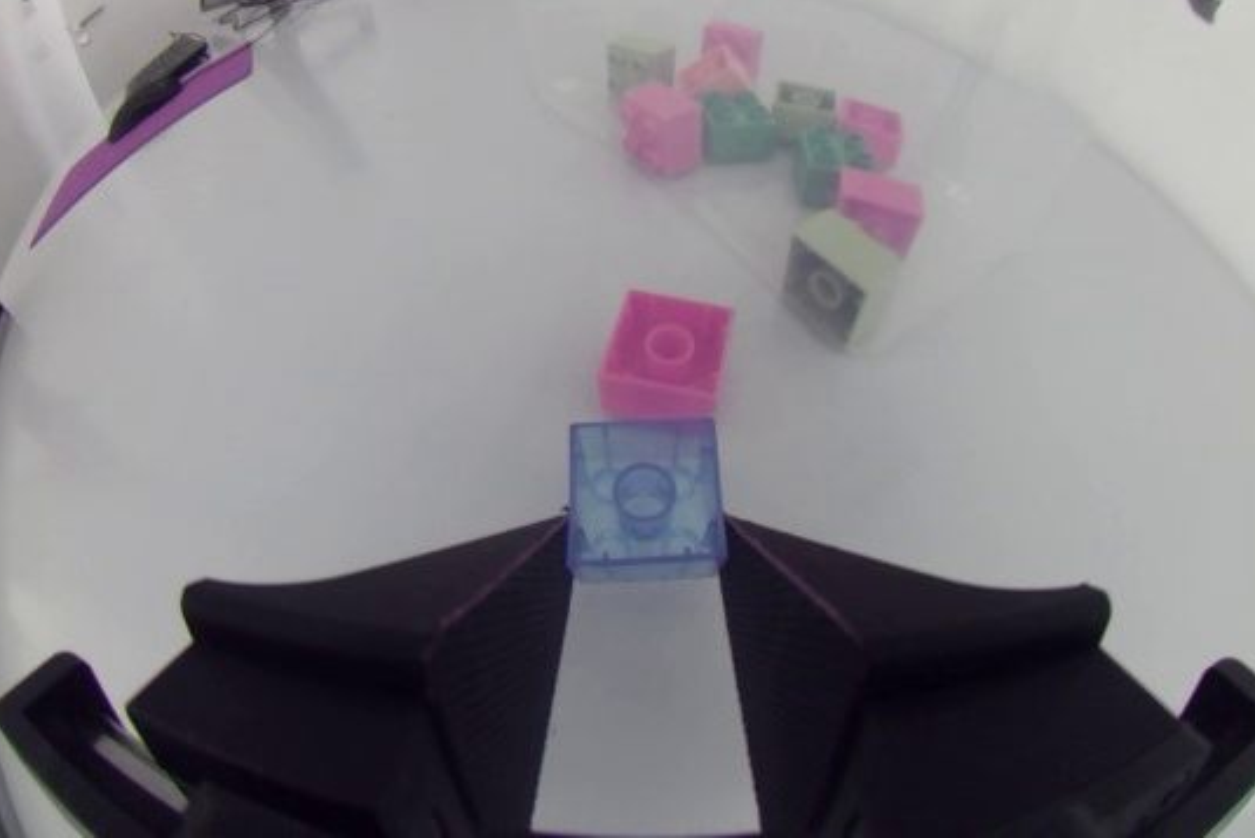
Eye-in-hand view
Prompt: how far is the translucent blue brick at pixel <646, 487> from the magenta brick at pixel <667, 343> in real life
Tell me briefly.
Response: About 5.5 cm, straight-line.

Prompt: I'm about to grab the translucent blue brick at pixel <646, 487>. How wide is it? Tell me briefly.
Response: About 2.8 cm, judging by the image.

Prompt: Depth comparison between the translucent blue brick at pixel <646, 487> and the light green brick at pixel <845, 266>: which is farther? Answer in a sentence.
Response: The light green brick is further.

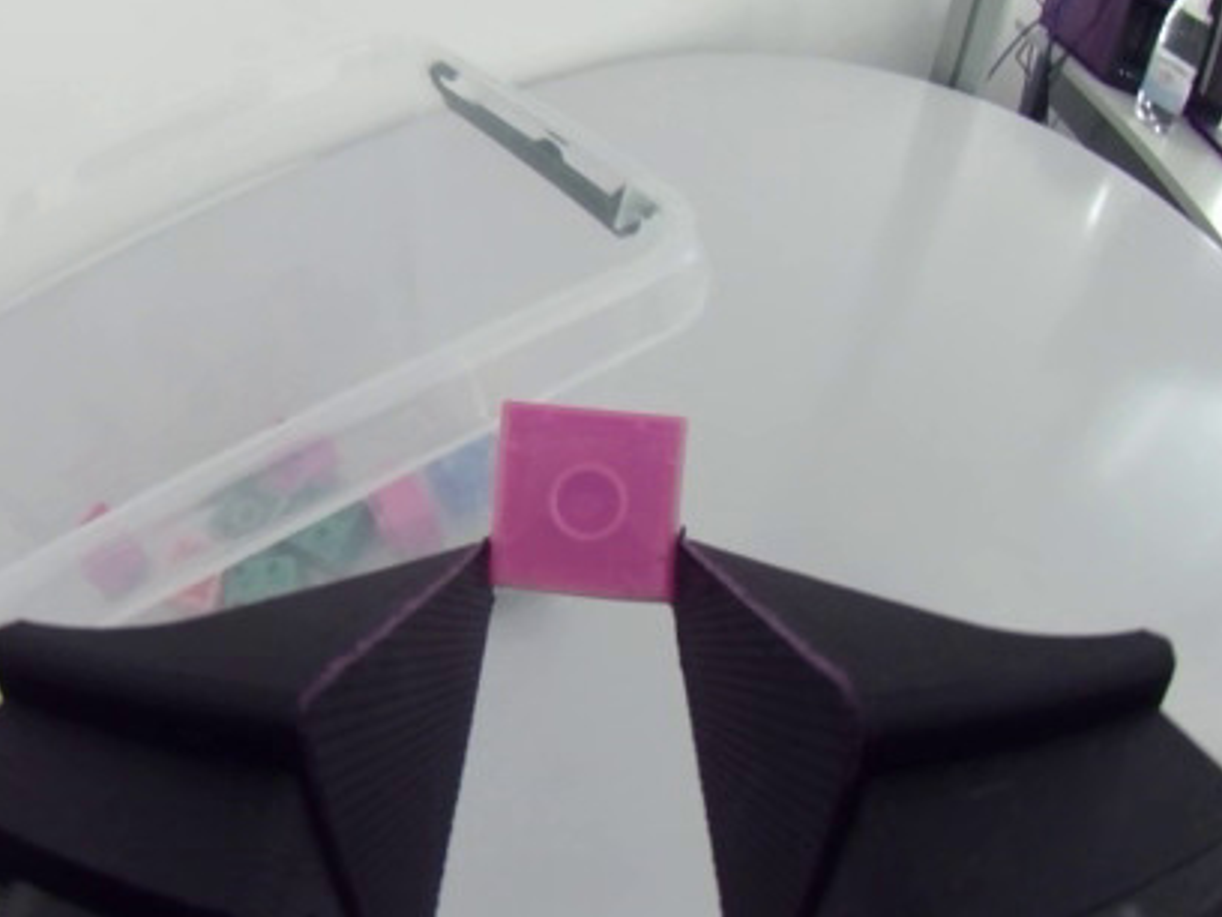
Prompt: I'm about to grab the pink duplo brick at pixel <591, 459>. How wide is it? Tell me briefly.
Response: About 2.8 cm, judging by the image.

